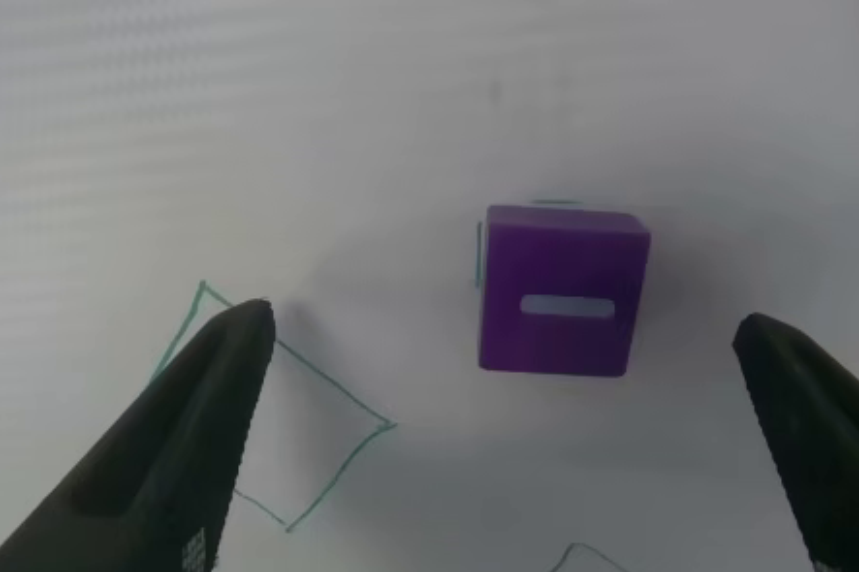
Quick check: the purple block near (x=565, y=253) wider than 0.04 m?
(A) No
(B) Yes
(A)

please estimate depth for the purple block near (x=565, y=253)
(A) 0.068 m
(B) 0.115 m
(B)

